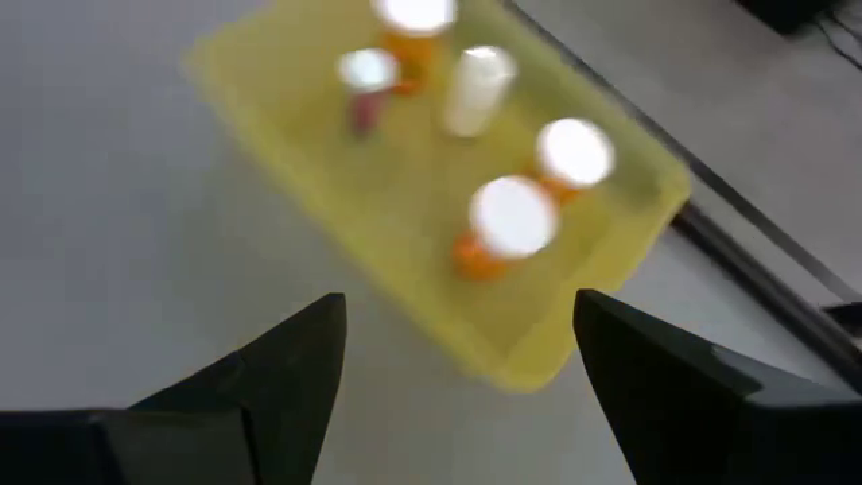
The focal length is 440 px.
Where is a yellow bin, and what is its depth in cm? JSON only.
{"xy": [337, 175], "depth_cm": 28.9}
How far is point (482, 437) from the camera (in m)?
0.25
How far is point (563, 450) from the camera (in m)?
0.26
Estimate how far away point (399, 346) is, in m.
0.26
